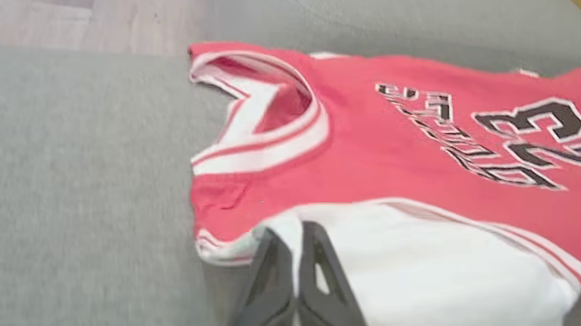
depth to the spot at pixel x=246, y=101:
11 inches
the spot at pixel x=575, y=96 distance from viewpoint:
14 inches
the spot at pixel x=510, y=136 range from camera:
12 inches
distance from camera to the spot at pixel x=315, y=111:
11 inches
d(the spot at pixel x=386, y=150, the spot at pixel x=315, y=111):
2 inches
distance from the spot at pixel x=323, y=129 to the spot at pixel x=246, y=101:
2 inches
